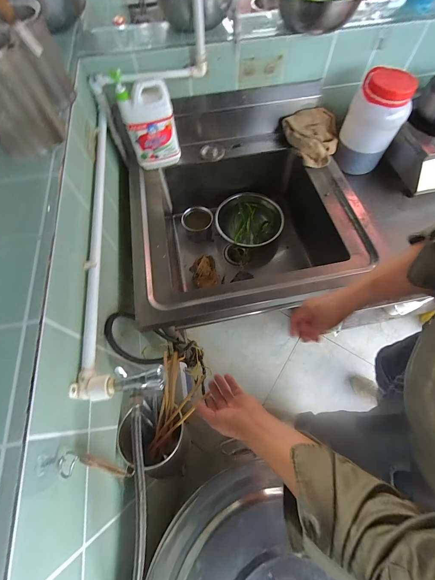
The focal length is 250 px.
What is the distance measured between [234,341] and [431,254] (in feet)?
3.764

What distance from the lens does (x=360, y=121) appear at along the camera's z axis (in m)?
0.801

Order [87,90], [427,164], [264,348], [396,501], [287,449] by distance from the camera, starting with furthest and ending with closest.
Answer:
[264,348]
[427,164]
[87,90]
[287,449]
[396,501]

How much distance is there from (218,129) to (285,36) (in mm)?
310

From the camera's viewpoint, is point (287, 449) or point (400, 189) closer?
point (287, 449)

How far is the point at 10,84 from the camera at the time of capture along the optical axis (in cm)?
42.7

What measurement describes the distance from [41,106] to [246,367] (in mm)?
1313

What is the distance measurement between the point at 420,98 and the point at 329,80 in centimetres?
31.6

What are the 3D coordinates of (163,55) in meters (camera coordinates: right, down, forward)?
(-0.148, -0.648, 0.702)

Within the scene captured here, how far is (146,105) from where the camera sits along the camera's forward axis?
0.711m

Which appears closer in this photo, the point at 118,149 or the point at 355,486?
the point at 355,486

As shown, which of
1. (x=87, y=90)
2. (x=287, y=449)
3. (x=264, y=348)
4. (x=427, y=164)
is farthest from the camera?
(x=264, y=348)

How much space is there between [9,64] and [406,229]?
1.127 metres

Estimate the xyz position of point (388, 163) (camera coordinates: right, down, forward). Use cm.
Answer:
(56.2, -41.5, 81.3)

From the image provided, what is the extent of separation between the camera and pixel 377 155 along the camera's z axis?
0.845 metres

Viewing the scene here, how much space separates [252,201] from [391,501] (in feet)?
3.211

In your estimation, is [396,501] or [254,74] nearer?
[396,501]

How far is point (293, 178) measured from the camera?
3.192 feet

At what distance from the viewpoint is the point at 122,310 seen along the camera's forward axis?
0.688m

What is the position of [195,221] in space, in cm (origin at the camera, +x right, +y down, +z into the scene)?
(-8.4, -26.7, 99.9)

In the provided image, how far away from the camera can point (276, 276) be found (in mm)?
679

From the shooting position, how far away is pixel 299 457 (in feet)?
1.119

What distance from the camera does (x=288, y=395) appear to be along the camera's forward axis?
131.3 centimetres
